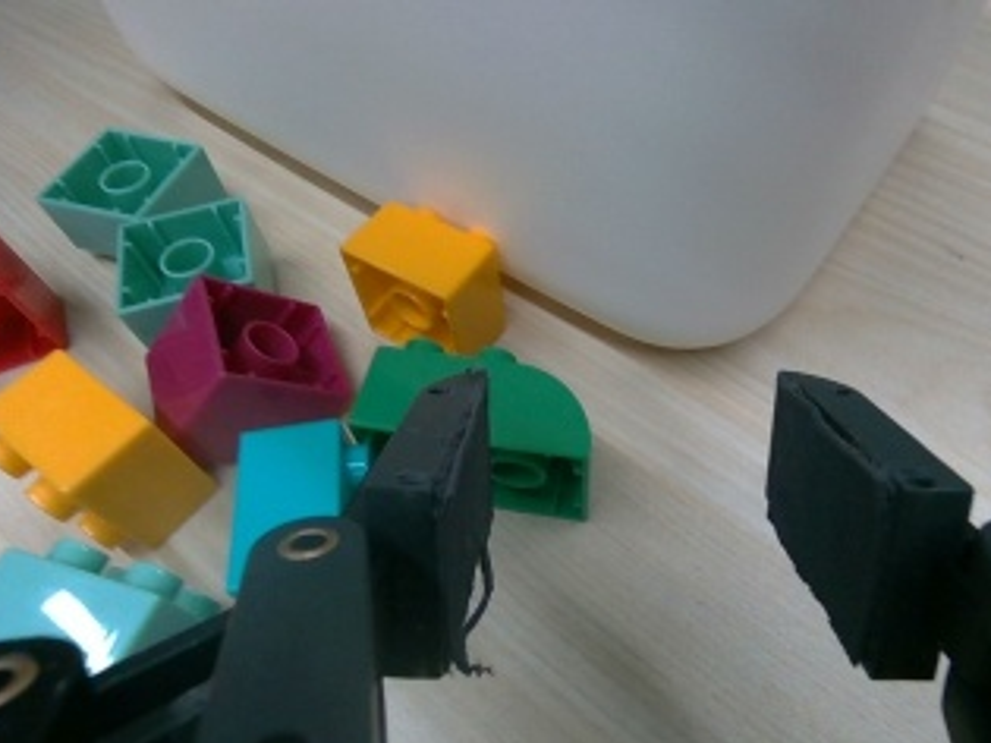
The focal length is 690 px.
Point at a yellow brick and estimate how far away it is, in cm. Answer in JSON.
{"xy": [95, 448], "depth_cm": 13.0}
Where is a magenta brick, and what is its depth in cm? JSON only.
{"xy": [243, 357], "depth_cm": 15.3}
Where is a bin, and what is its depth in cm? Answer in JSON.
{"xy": [564, 124], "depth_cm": 12.4}
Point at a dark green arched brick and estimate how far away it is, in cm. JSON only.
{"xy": [530, 426], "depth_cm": 13.3}
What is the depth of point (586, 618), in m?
0.142
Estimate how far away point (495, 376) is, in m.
0.130
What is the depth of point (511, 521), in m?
0.154
